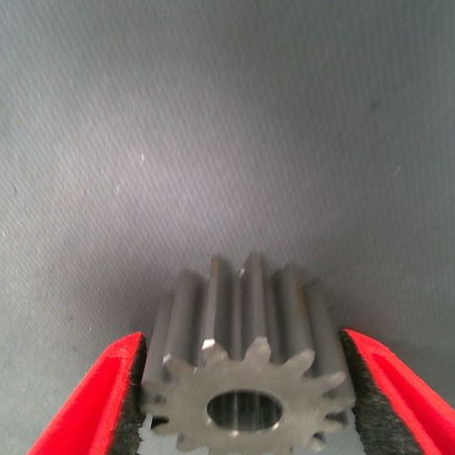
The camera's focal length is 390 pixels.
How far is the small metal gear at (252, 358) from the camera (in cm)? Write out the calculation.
True size ~ 3.8 cm
Endpoints: (145, 367), (343, 351)
Size in the image = sqrt((343 - 145)**2 + (367 - 351)**2) = 199 px
Depth = focal length * true size / size in the image = 390 * 3.8 / 199 = 7.4 cm
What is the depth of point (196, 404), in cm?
7.7
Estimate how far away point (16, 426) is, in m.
0.135
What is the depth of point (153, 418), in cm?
8.2
